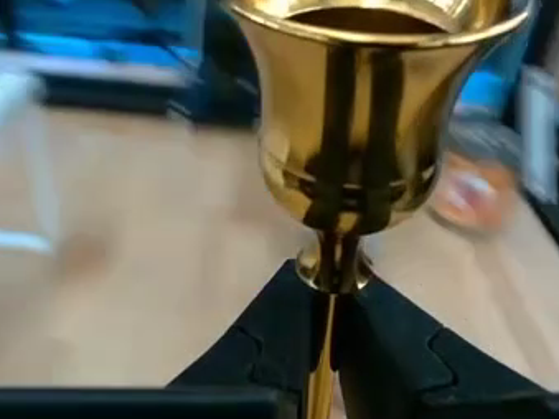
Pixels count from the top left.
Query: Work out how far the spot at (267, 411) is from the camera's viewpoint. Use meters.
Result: Close to 0.035 m.
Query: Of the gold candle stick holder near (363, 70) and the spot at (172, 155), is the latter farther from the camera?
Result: Yep
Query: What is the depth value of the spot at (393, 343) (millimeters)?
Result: Approximately 70 mm.
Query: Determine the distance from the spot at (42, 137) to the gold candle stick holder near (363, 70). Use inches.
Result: Somewhere around 24.3 in.
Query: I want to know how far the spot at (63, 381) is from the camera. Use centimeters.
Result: About 35.1 cm.
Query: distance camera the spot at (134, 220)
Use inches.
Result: Maybe 19.8 in.
